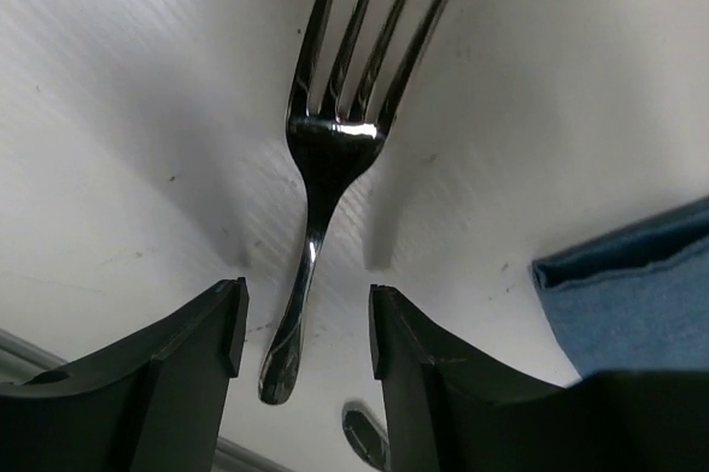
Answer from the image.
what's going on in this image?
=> Two dark gripper jaws are open around the handle of a metal fork on a pale surface, with folded blue fabric on the right and the end of another shiny metal object at the bottom.
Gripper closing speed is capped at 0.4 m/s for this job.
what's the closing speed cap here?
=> The gripper closing speed is capped at 0.4 m/s.
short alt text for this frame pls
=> Fork between open gripper jaws
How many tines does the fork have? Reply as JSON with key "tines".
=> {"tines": 4}
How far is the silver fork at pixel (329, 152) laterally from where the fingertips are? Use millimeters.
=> Relative to the jaws, the side-to-side position of the silver fork at pixel (329, 152) is 8 millimeters right.
